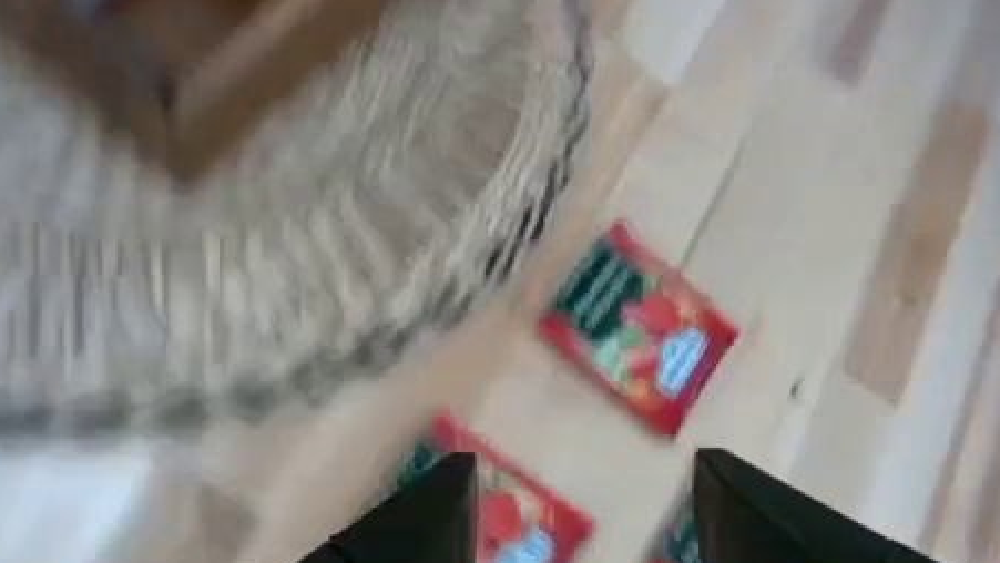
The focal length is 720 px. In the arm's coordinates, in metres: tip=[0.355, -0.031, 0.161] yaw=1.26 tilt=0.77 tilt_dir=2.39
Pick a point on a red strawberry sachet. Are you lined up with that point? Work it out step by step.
Red strawberry sachet: at (633, 322)
Where the gripper would land if it went straight down: (379, 555)
Error right in the picture: about 0.097 m
Error up in the picture: about 0.097 m
Picture right, in the arm's axes = (cos(yaw), sin(yaw)) = (cos(1.26), sin(1.26)) = (0.306, 0.952)
Picture up, in the arm's axes = (-sin(yaw), cos(yaw)) = (-0.952, 0.306)
Move = error right * picture right + error up * picture up = 0.097 * (0.306, 0.952) + 0.097 * (-0.952, 0.306) = (-0.063, 0.122) m
Goal = tip + move = (0.355, -0.031) + (-0.063, 0.122) = (0.292, 0.091) m
Distance to move = sqrt((-0.063)^2 + 0.122^2) = 0.137 m
Lined up (within 0.02 m)? 0.137 >= 0.02, so no
